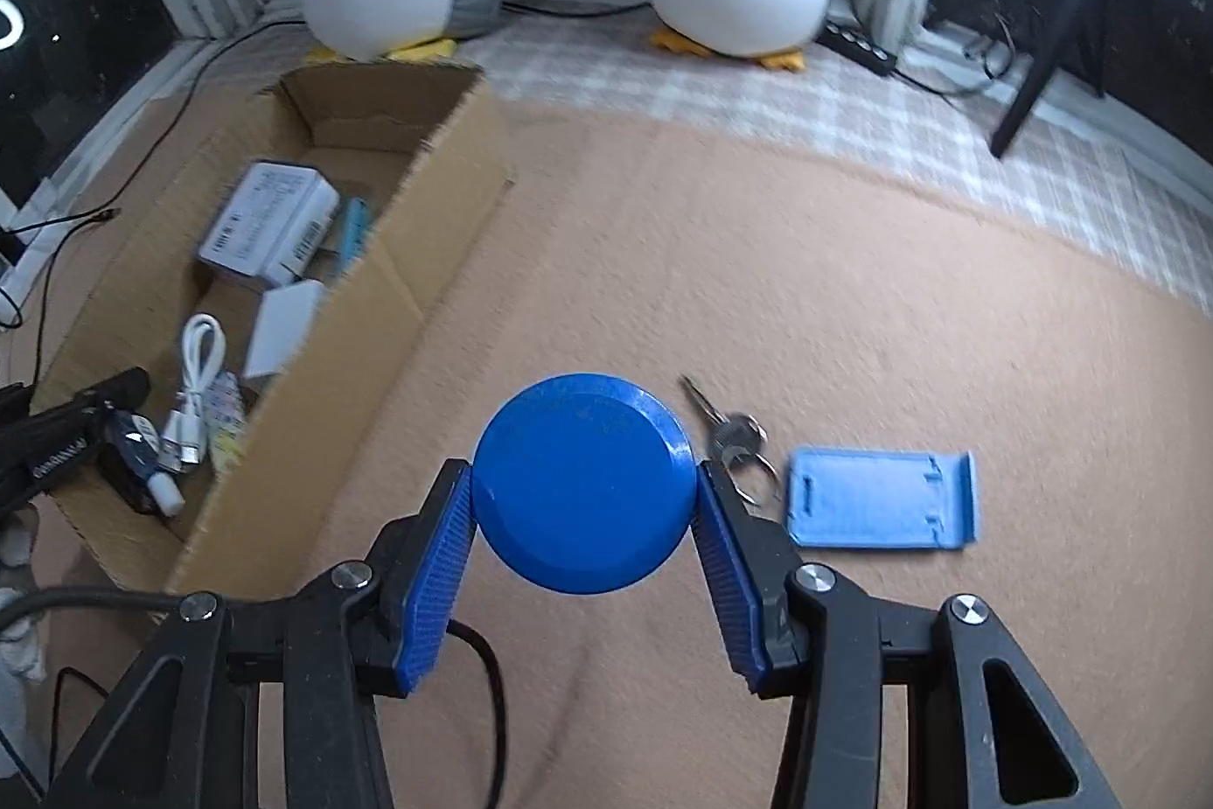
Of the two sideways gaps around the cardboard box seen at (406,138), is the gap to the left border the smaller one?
yes

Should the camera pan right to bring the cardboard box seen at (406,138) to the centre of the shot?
no

